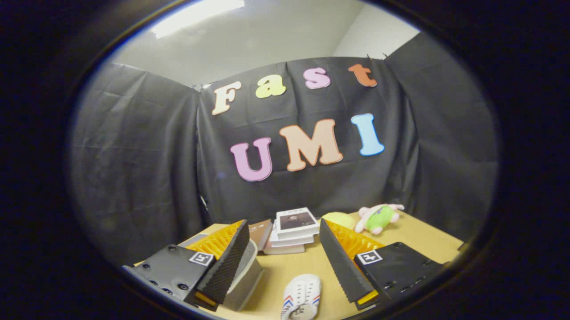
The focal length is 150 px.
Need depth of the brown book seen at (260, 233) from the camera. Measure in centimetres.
Roughly 55.6cm.
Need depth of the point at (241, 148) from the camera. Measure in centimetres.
Roughly 101.6cm.
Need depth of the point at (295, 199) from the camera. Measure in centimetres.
Roughly 96.1cm.
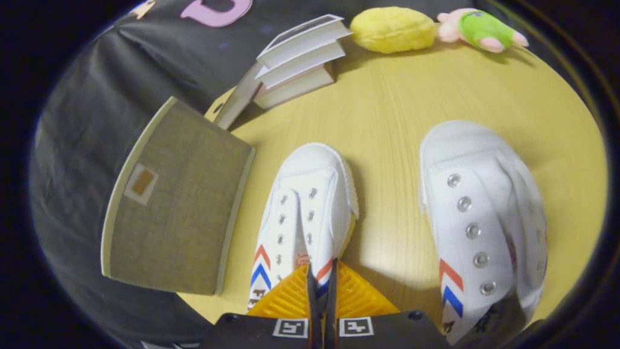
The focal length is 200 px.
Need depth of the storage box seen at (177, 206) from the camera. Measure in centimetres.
Roughly 20.3cm.
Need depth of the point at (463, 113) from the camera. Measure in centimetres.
Roughly 16.3cm.
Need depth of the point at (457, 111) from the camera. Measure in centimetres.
Roughly 16.9cm.
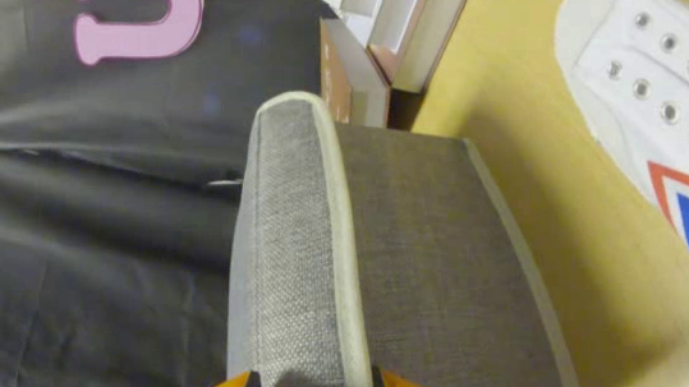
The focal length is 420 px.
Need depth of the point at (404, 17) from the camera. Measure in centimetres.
Roughly 39.2cm.
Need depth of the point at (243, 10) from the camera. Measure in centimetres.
Roughly 80.9cm.
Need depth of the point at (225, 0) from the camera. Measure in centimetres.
Roughly 78.1cm.
